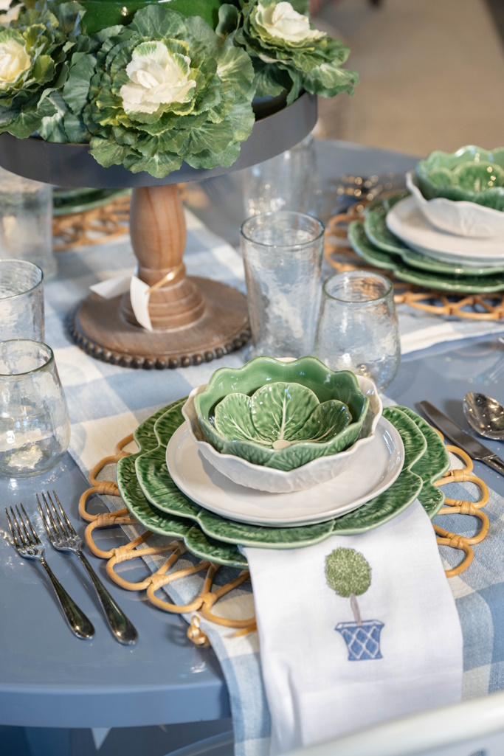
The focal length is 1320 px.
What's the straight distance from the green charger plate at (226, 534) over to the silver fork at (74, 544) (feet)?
0.5 ft.
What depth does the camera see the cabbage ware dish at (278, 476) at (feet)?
3.8 ft.
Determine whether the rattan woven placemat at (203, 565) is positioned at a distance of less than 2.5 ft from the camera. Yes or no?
No.
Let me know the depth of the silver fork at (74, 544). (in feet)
4.1 ft.
